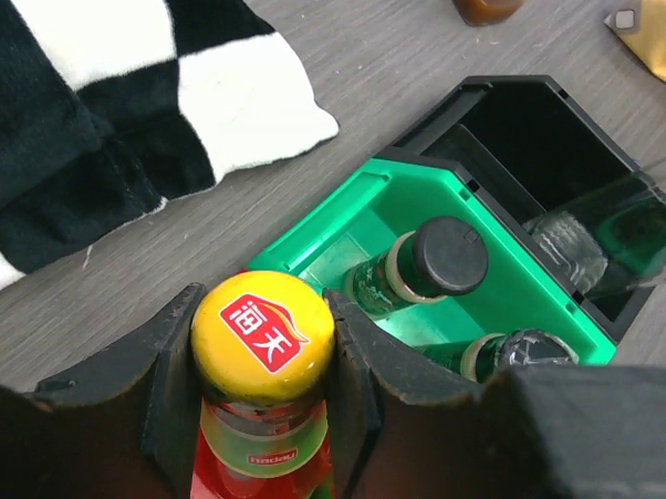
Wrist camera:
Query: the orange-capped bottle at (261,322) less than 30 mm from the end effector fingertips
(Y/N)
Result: N.
